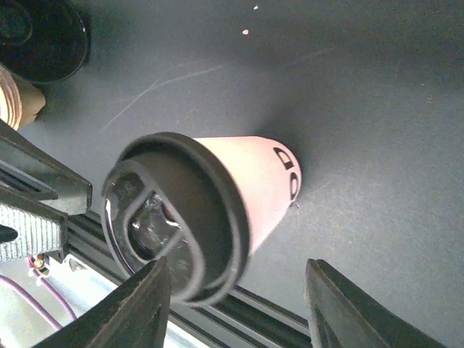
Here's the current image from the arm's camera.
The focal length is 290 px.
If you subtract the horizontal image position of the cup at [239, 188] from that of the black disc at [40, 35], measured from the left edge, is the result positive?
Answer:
no
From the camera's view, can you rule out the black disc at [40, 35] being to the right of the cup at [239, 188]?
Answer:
yes
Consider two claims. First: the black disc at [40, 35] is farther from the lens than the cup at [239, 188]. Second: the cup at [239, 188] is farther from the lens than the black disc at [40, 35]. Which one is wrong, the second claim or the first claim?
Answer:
the second claim
